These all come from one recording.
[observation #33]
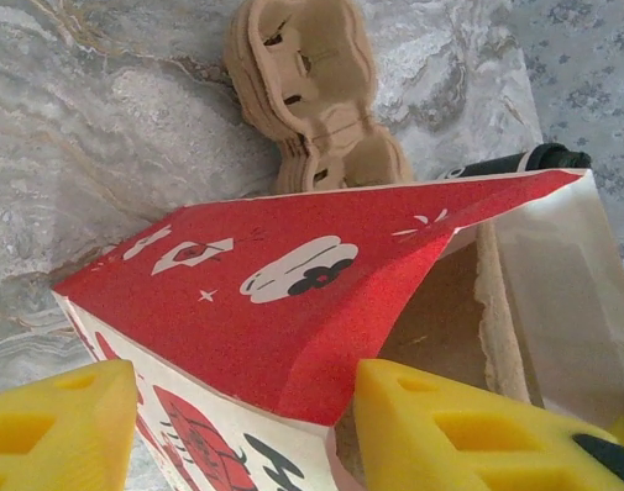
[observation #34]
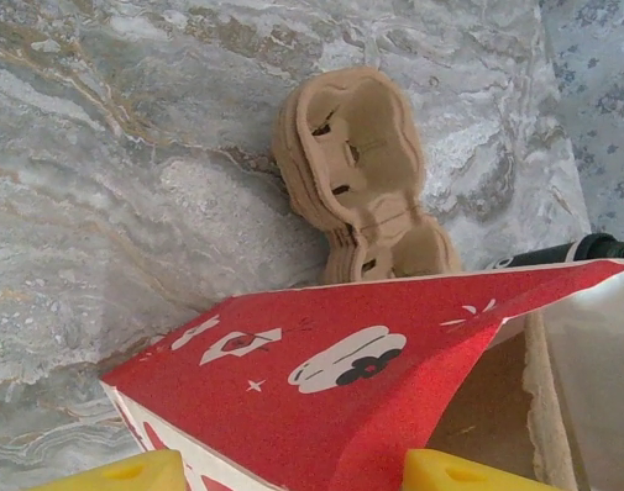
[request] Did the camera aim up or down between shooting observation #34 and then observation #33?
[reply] down
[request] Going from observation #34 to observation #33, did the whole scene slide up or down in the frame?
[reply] up
